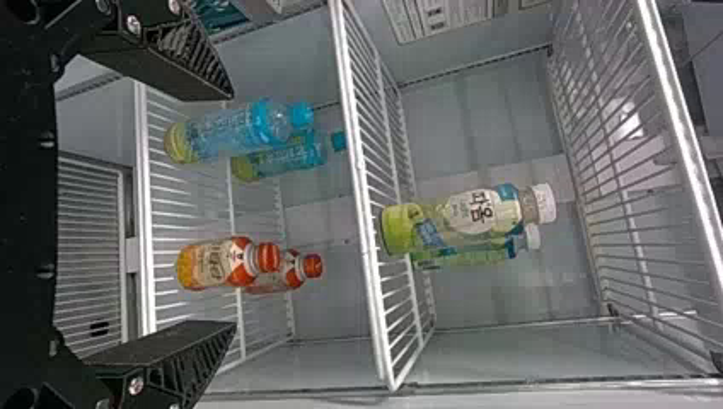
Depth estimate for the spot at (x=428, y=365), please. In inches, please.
About 17.4 inches.

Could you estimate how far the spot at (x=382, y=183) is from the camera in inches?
Looks like 20.1 inches.

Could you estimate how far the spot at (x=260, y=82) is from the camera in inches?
Looks like 25.0 inches.

